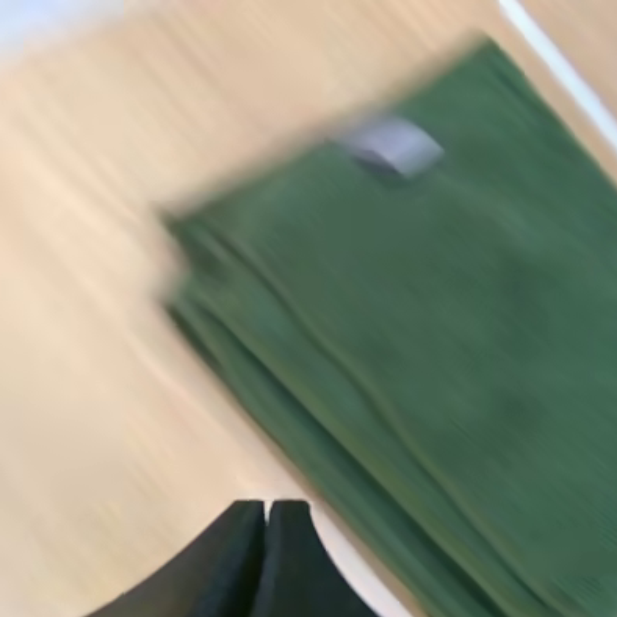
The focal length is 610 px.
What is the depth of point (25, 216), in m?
0.194
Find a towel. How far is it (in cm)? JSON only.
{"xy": [469, 340], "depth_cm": 22.9}
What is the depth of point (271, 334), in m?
0.206
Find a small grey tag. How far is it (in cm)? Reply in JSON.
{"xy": [392, 144], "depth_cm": 24.6}
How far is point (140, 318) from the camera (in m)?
0.200
